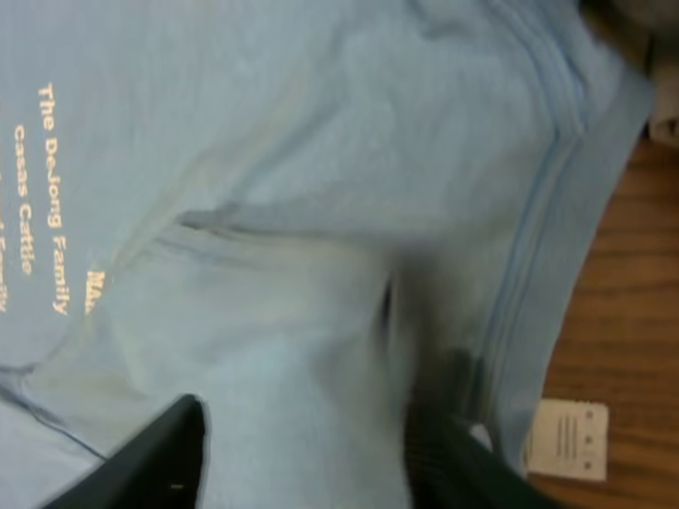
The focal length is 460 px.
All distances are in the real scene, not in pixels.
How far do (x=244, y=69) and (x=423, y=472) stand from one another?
167 millimetres

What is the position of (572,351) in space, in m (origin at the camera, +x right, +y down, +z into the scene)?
(0.079, 0.033, 0.163)

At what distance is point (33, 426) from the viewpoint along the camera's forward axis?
0.728 ft

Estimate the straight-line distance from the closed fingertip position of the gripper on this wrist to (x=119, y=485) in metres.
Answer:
0.044

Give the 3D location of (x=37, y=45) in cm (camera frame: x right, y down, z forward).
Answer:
(-15.1, -10.5, 21.6)

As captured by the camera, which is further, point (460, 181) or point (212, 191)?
point (212, 191)

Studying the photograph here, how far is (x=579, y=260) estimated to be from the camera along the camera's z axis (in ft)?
0.529

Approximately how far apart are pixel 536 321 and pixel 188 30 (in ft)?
0.602

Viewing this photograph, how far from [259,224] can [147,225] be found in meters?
0.055

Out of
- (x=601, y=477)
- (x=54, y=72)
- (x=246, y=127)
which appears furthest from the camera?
(x=54, y=72)

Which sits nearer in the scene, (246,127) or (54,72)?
(246,127)

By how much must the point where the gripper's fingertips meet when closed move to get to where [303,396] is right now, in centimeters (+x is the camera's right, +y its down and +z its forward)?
(-0.7, 2.3, 9.1)

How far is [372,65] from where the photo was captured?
176mm

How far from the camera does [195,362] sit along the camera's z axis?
198 millimetres

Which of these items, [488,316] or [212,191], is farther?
[212,191]

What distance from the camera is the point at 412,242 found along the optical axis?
0.174 meters

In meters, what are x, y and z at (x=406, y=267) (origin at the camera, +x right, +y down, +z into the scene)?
(0.025, 0.005, 0.175)

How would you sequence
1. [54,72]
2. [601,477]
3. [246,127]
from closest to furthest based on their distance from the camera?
[601,477] < [246,127] < [54,72]

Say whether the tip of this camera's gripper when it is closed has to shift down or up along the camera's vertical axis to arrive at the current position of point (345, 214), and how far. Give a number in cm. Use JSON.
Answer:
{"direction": "up", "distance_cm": 5.0}

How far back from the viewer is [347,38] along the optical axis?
17.8cm

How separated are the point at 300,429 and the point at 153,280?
0.092 m

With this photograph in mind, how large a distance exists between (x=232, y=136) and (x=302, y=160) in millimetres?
33

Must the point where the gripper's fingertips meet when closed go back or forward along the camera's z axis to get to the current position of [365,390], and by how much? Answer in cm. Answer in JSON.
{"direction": "forward", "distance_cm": 8.5}

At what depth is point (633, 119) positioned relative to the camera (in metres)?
0.154

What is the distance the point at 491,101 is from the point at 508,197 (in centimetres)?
3.5

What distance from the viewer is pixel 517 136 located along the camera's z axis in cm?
16.4

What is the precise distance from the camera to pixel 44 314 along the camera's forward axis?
218 millimetres
